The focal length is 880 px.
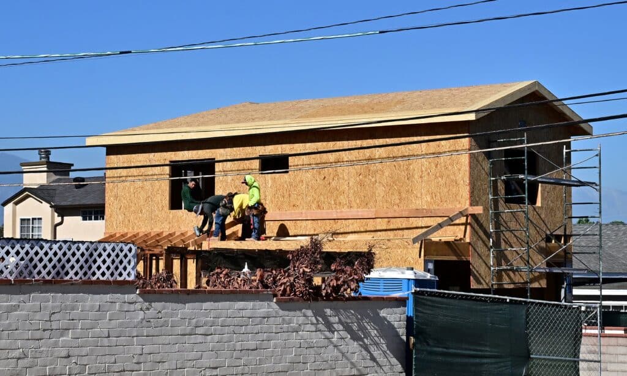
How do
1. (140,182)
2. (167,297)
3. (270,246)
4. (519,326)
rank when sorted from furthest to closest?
(140,182), (270,246), (519,326), (167,297)

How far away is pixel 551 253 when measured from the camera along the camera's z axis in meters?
26.8

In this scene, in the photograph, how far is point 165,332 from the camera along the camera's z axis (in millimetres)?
12336

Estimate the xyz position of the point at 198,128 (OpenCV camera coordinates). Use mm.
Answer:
(-3430, -1765, 26266)

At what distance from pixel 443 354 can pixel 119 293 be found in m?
5.67

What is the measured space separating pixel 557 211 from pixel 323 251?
358 inches

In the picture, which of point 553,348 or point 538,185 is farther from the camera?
point 538,185

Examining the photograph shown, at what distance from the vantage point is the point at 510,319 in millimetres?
15250

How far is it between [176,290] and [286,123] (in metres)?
13.2

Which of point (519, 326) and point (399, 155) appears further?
point (399, 155)

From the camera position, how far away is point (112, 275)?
12.1 meters

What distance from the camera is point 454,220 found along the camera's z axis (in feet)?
71.9

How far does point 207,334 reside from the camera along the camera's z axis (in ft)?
42.0

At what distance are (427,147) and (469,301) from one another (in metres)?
8.80

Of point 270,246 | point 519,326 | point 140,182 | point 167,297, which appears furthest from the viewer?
point 140,182

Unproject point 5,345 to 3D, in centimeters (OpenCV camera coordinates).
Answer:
(-381, 195, 1088)

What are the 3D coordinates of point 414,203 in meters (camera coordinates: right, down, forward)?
(2.70, 0.40, 23.42)

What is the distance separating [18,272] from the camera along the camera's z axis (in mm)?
11109

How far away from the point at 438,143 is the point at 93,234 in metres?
30.4

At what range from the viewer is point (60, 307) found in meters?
11.3

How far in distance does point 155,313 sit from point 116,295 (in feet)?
2.18

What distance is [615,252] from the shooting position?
41.8 m

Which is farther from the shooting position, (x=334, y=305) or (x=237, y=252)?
(x=237, y=252)
